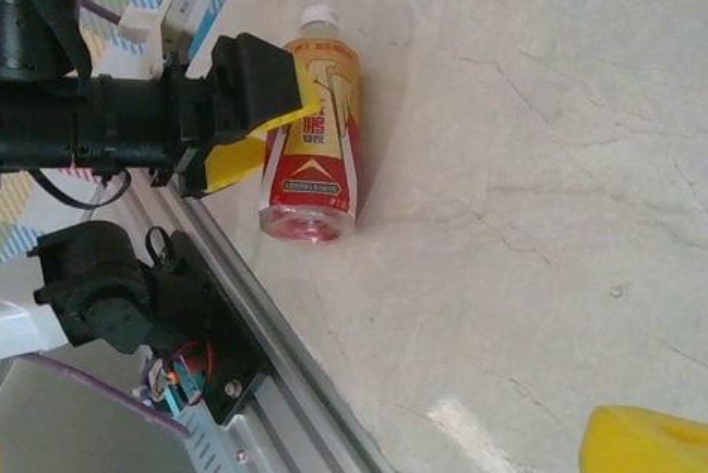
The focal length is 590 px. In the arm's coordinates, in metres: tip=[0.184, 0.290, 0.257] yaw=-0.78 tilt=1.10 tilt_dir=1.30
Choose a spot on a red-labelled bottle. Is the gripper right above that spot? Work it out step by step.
Red-labelled bottle: at (311, 162)
Where the gripper would land: (680, 466)
Offset right in the image ~ -0.150 m
Offset up in the image ~ 0.188 m
Image right, in the arm's axes = (cos(yaw), sin(yaw)) = (cos(-0.78), sin(-0.78)) = (0.711, -0.703)
Image up, in the arm's axes = (-sin(yaw), cos(yaw)) = (0.703, 0.711)
Move = offset right * image right + offset up * image up = -0.150 * (0.711, -0.703) + 0.188 * (0.703, 0.711) = (0.026, 0.239) m
Goal = tip + move = (0.184, 0.290) + (0.026, 0.239) = (0.210, 0.529) m
Distance to move = sqrt(0.026**2 + 0.239**2) = 0.240 m
Lined up (within 0.02 m)? 0.240 >= 0.02, so no
